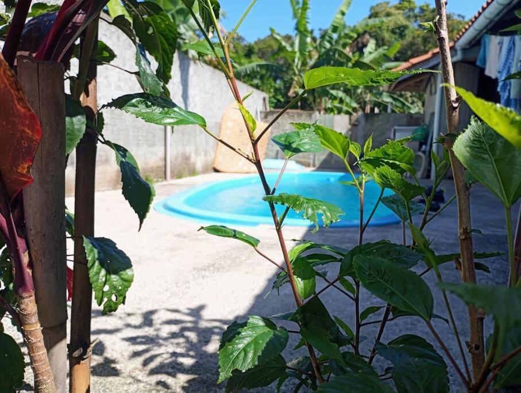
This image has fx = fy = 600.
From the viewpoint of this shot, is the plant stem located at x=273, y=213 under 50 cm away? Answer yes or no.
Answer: no
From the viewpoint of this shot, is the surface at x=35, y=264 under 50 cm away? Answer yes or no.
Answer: no
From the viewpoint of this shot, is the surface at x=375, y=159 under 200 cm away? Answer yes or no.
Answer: yes
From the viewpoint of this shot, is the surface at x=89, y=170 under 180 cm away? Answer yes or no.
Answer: yes
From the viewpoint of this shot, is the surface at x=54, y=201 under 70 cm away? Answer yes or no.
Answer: no
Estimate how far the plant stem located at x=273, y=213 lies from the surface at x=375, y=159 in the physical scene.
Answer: around 225 mm
